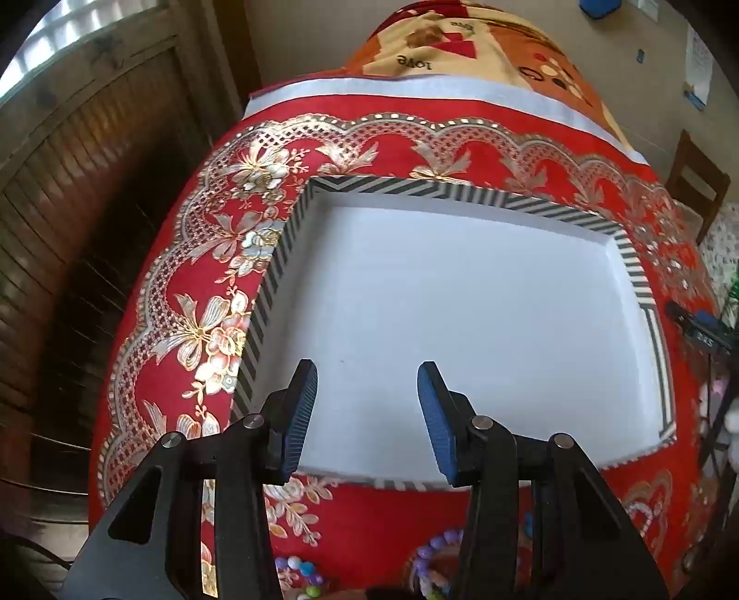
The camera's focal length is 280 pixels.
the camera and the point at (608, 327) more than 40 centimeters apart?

no

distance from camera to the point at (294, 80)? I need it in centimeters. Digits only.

32.0

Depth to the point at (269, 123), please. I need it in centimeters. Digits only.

31.0

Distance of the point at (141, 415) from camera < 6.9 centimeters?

no

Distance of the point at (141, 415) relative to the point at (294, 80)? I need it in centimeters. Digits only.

45.9

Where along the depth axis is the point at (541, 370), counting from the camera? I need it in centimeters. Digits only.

17.8

